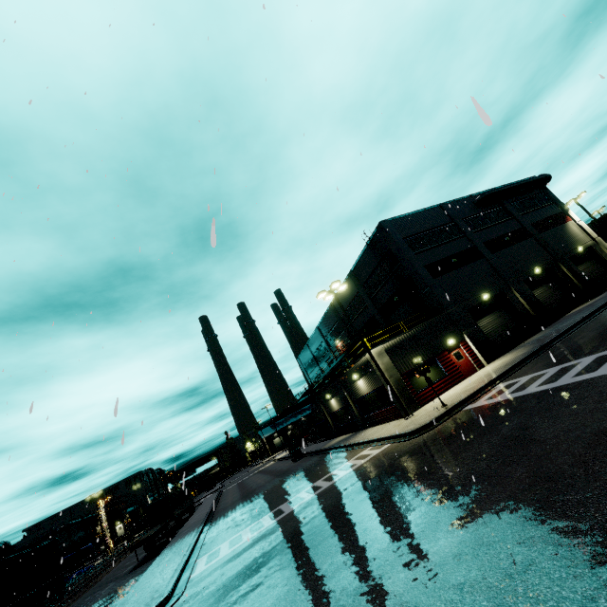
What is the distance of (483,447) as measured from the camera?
28.5 ft

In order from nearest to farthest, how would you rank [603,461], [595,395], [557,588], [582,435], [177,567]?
[557,588], [603,461], [582,435], [595,395], [177,567]

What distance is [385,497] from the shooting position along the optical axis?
9.02 metres

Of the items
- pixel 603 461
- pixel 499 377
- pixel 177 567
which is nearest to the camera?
pixel 603 461

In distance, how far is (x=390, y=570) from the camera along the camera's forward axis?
5461 millimetres

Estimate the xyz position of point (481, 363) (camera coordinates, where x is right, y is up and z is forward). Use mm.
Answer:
(13596, -4604, 23203)

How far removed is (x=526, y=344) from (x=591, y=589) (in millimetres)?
23190

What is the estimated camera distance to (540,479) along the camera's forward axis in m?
5.66

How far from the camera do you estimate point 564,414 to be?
780 cm

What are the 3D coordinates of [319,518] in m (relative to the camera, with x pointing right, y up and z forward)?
(0.54, -7.45, 10.52)

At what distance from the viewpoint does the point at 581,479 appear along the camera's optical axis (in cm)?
502

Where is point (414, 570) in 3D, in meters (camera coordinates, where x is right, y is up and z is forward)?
(1.87, -4.48, 5.09)

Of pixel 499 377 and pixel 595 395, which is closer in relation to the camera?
pixel 595 395

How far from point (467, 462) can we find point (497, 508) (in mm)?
2974

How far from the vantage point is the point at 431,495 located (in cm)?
750

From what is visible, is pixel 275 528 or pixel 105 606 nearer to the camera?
pixel 275 528

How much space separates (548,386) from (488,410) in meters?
2.25

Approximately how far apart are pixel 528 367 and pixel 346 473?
10842 millimetres

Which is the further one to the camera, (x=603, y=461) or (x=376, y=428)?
(x=376, y=428)

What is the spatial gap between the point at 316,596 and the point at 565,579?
4505mm

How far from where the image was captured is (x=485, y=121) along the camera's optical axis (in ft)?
4.66

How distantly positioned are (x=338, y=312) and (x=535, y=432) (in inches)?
1322

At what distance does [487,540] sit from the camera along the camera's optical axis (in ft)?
15.9
